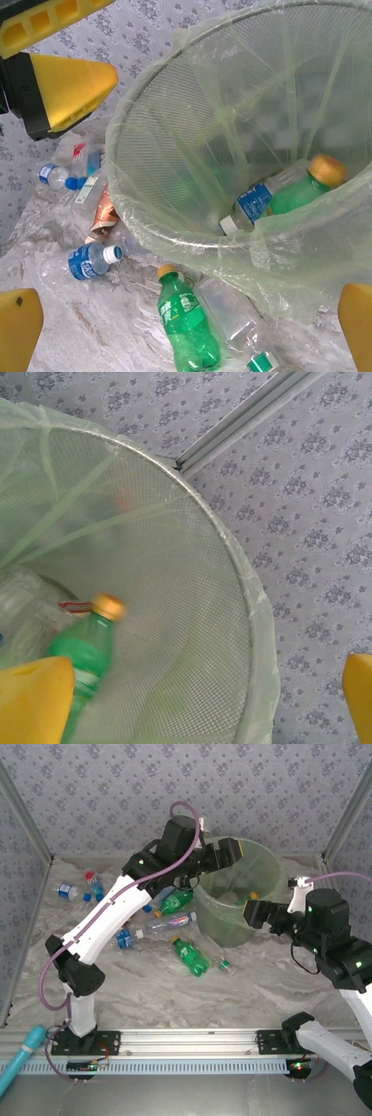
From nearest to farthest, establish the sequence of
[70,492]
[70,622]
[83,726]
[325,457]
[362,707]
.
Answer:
[362,707]
[70,492]
[83,726]
[70,622]
[325,457]

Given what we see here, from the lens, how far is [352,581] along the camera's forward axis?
0.538 m

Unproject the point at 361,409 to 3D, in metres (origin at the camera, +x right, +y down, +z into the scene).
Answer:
(0.303, -0.257, 0.504)

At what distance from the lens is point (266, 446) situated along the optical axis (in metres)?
0.638

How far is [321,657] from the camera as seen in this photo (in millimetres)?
592

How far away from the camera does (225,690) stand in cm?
24.7

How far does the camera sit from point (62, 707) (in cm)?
8.9

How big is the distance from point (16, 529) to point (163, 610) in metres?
0.175

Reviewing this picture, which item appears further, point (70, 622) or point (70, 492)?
point (70, 622)

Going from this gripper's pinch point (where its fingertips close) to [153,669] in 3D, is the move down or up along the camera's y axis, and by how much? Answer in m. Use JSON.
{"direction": "down", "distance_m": 0.089}

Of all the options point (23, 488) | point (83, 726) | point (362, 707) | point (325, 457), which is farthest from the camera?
point (325, 457)

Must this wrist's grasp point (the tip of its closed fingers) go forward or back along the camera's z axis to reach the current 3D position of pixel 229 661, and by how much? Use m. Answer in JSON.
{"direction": "forward", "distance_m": 0.172}

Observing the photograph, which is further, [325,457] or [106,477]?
[325,457]

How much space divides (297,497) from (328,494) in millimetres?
60

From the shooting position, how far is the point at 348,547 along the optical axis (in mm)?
540

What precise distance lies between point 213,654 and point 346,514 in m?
0.405

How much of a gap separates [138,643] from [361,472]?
1.531 feet

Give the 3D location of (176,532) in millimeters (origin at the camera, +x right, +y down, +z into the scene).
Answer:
(-9, -25, 304)

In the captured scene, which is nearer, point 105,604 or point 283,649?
point 105,604

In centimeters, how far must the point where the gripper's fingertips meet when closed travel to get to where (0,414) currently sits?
18.3

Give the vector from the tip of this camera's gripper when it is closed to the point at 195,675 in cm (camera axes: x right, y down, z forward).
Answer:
(0.3, 7.6, 19.3)

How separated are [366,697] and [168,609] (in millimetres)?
279

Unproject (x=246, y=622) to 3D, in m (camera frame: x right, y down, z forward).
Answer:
(0.054, 0.058, 0.270)

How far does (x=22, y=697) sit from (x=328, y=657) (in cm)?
62.3

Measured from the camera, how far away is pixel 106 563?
14.94 inches

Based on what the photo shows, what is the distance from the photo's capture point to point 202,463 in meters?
0.760

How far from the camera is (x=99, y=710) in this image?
0.338 meters
